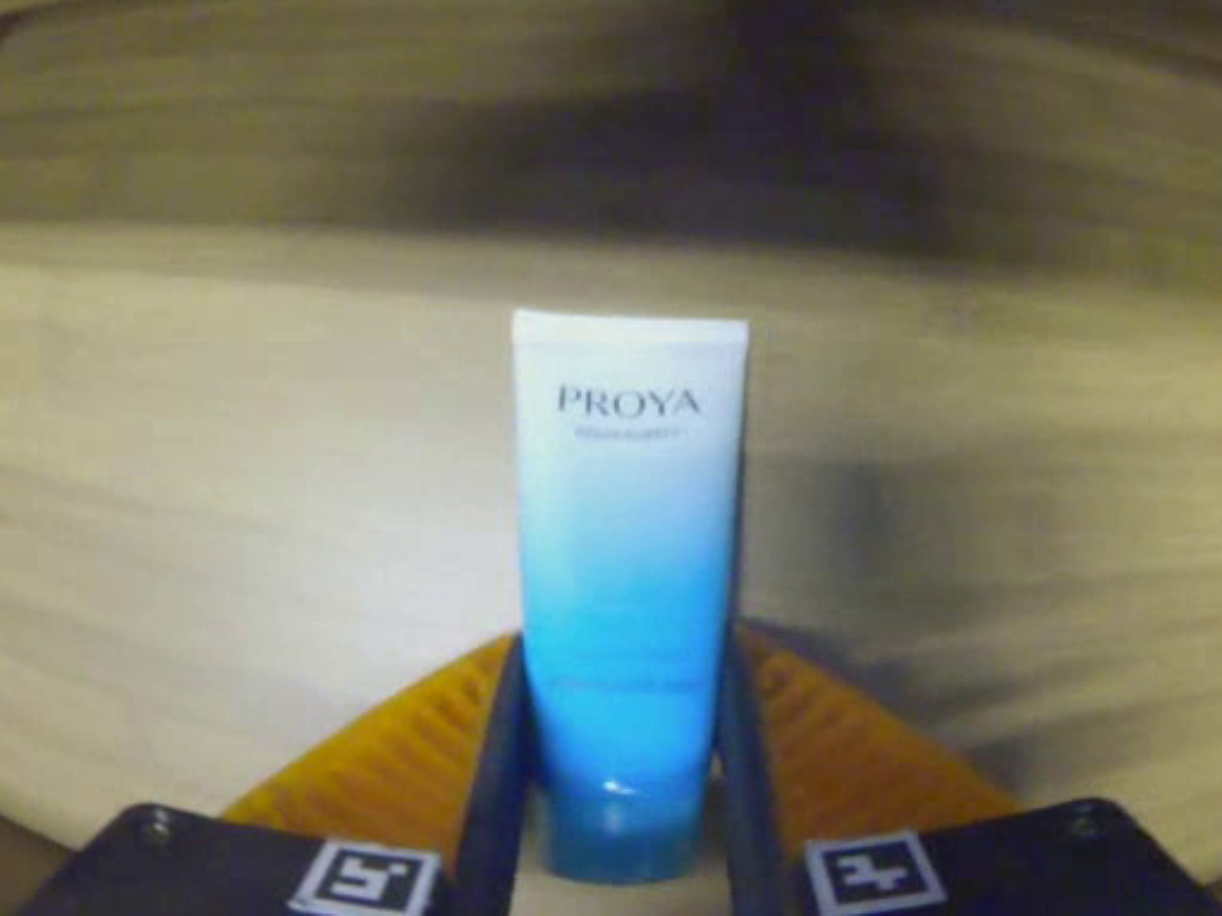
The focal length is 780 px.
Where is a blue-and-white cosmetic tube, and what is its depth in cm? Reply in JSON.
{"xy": [627, 379], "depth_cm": 11.2}
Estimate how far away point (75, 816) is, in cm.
12.0
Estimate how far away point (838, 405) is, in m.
0.169
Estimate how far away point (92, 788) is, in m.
0.124
